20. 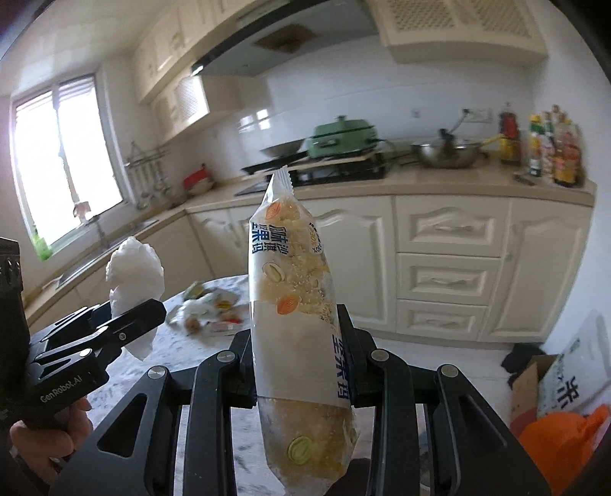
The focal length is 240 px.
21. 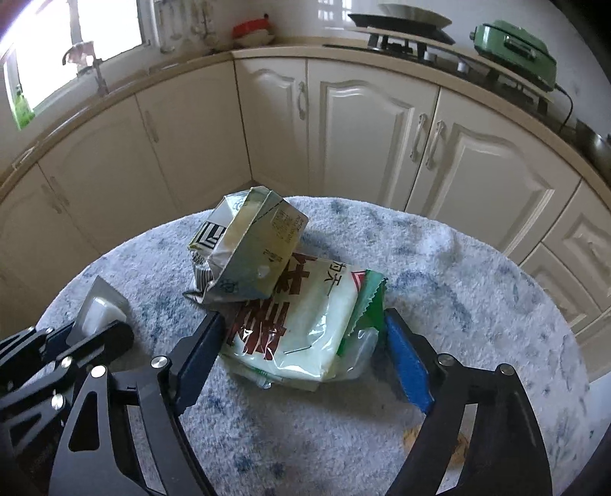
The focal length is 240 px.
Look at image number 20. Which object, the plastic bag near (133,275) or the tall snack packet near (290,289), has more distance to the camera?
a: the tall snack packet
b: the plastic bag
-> b
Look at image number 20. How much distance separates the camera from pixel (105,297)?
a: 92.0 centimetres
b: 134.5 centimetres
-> a
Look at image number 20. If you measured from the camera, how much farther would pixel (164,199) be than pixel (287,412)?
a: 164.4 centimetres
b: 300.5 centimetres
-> a
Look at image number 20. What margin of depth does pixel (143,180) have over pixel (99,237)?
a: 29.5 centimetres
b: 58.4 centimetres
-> a
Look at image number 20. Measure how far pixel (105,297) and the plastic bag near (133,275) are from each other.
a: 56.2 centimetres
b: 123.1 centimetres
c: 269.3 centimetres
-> b
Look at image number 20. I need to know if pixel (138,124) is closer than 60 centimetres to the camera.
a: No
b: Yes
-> a
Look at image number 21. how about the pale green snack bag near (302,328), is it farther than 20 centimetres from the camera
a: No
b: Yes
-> a
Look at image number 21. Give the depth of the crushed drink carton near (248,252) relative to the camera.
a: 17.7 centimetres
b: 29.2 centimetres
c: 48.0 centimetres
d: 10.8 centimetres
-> d
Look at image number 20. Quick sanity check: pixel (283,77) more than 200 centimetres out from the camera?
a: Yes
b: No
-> b
